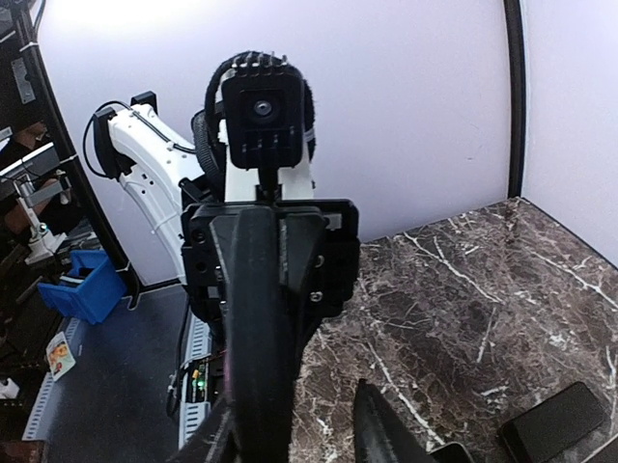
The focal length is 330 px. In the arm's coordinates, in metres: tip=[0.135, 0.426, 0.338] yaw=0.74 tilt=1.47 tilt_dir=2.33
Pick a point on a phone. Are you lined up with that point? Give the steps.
Phone: pixel (535, 436)
Going straight down, the gripper lands at: (301, 400)
Error right in the image ≈ 0.231 m
Error up in the image ≈ 0.057 m (measured in the arm's xy plane; from this camera angle, the point appears below the landing spot)
Image right, in the arm's axes = (cos(yaw), sin(yaw)) = (cos(0.74), sin(0.74)) = (0.738, 0.674)
Image up, in the arm's axes = (-sin(yaw), cos(yaw)) = (-0.674, 0.738)
Move = error right × image right + error up × image up = 0.231 × (0.738, 0.674) + 0.057 × (-0.674, 0.738) = (0.132, 0.198) m
Target = tip + move = (0.135, 0.426) + (0.132, 0.198) = (0.267, 0.624) m
Distance to move = √(0.132² + 0.198²) = 0.238 m
Lined up (within 0.02 m)? 0.238 ≥ 0.02, so no
